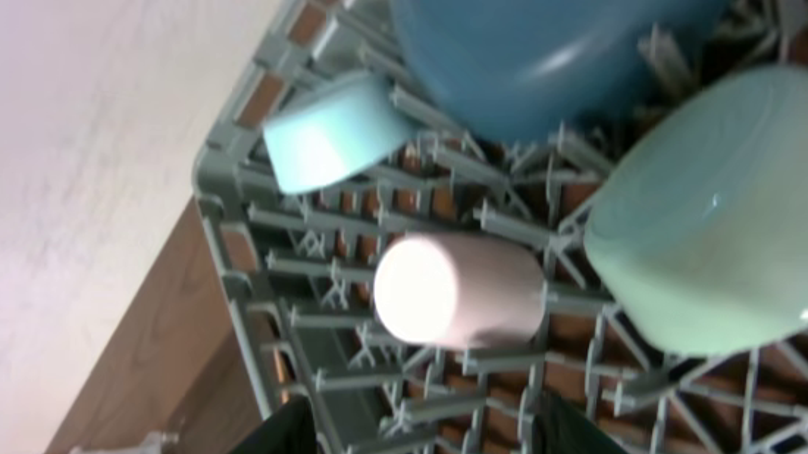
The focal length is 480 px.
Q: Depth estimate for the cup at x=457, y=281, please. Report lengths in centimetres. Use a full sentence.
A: The camera is separated from the cup at x=457, y=281 by 23.7 centimetres.
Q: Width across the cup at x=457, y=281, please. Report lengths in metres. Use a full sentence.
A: The physical width of the cup at x=457, y=281 comes out to 0.061 metres.
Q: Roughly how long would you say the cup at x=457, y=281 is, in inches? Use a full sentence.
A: The overall length of the cup at x=457, y=281 works out to 3.9 inches.
